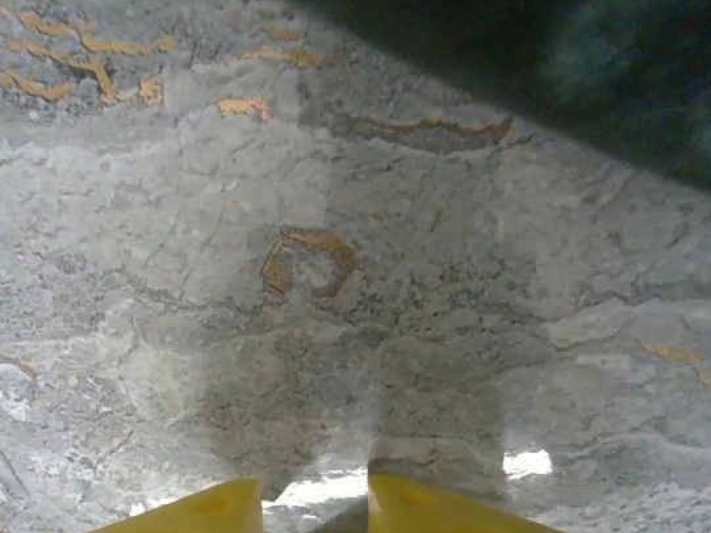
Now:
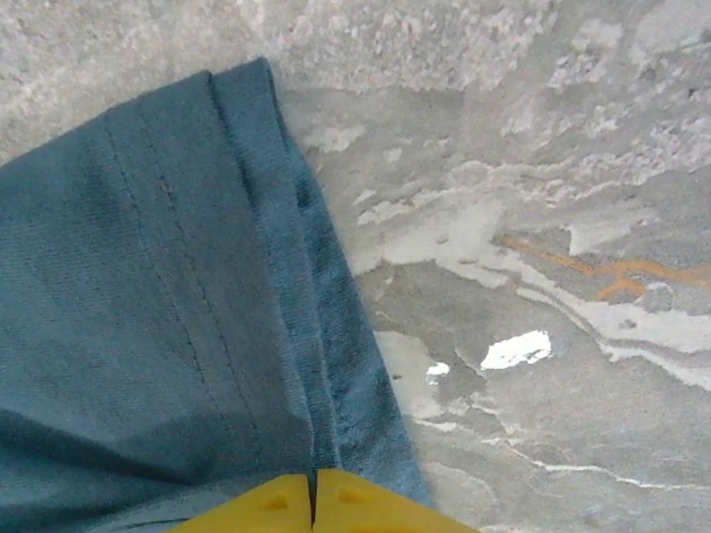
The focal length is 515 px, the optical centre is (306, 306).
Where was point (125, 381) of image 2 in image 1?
out of view
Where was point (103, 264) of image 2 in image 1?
out of view
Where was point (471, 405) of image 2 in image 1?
out of view
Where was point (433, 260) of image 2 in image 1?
out of view
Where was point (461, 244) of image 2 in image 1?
out of view
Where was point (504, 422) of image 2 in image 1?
out of view
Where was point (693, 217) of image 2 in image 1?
out of view
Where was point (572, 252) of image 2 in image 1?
out of view
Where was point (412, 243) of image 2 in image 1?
out of view
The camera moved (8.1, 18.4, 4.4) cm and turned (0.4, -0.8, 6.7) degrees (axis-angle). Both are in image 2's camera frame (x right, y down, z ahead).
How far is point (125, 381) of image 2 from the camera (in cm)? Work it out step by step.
Same point in image 1: out of view, so can't triangulate
Estimated depth ≈ 11.0 cm
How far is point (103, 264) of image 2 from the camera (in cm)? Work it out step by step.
Same point in image 1: out of view, so can't triangulate
Estimated depth ≈ 9.8 cm
